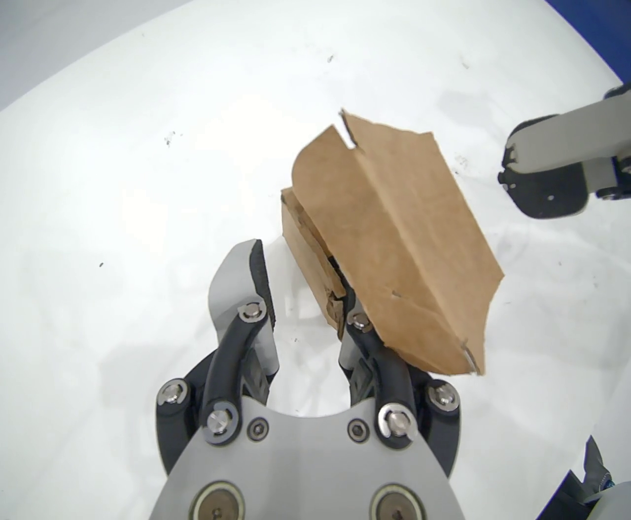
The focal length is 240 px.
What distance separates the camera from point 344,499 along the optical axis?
4.6 centimetres

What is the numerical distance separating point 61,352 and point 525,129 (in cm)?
30.3

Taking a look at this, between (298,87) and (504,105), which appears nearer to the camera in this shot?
(298,87)

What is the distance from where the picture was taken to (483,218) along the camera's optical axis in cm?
21.7

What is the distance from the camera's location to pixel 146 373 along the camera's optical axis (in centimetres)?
15.8

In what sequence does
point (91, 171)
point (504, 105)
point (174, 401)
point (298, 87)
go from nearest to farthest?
point (174, 401) → point (91, 171) → point (298, 87) → point (504, 105)

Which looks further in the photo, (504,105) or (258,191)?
(504,105)

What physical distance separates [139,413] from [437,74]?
1.347ft

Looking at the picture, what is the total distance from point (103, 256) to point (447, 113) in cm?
33.9

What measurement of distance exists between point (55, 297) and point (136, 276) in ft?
0.196

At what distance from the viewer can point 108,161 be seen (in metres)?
0.182

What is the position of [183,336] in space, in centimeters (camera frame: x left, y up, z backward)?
(8.8, -5.0, -16.6)

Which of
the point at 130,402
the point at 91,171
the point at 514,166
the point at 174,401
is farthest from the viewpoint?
the point at 91,171

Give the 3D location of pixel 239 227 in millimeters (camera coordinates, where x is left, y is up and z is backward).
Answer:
(53, 31, -186)

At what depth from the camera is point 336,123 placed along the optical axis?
0.707ft

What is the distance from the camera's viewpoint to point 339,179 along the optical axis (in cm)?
6.7

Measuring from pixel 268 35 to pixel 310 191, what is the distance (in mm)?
263

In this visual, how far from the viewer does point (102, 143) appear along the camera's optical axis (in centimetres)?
18.5

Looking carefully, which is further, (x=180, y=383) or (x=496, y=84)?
(x=496, y=84)

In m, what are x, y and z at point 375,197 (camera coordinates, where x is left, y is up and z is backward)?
(-0.019, 0.019, -0.064)

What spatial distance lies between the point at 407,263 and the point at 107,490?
23.6 cm

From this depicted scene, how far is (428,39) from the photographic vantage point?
0.820 feet

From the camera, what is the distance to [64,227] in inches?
6.65
